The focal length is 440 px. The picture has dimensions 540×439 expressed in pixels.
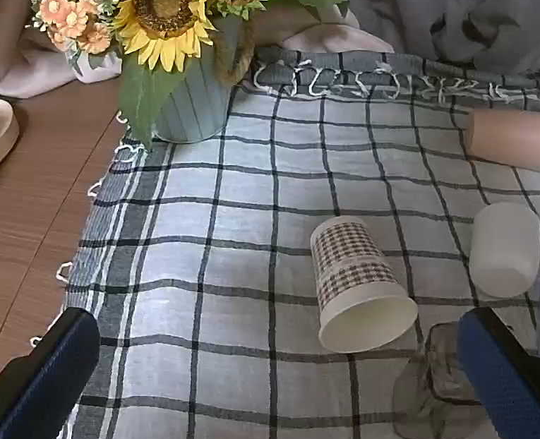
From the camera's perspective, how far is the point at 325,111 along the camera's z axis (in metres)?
0.55

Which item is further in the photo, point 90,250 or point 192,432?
point 90,250

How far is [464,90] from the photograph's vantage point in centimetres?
56.6

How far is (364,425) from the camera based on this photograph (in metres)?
0.29

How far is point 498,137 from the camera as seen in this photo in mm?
454

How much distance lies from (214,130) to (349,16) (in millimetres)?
283

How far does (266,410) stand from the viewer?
0.975 ft

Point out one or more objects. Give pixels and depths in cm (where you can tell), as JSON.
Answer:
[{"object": "patterned paper cup", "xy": [357, 284], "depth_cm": 29.5}, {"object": "white cup", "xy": [503, 249], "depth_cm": 32.6}, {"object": "pink cup", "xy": [512, 140], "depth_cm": 44.8}, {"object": "sunflower pot", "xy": [184, 104], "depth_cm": 45.9}, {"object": "smoky square glass", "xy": [431, 390]}]

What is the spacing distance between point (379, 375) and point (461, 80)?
1.487 feet

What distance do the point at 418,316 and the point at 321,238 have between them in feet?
0.36

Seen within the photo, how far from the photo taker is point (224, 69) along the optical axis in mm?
435

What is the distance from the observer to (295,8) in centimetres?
54.6

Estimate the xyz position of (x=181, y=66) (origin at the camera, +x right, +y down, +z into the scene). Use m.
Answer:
(-0.075, -0.127, 0.342)

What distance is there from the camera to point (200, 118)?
1.588ft

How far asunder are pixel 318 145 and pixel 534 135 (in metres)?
0.26

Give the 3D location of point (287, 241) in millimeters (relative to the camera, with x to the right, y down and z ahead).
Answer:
(16, 20, 407)

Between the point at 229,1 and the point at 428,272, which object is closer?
the point at 229,1
